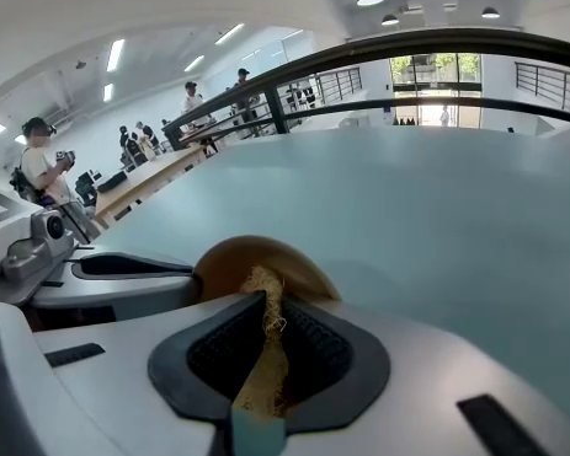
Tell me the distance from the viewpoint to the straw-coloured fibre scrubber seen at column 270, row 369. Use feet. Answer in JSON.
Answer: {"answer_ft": 0.3}
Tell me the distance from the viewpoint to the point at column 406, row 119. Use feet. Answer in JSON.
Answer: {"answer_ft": 13.7}
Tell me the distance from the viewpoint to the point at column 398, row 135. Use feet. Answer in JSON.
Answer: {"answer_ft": 1.3}
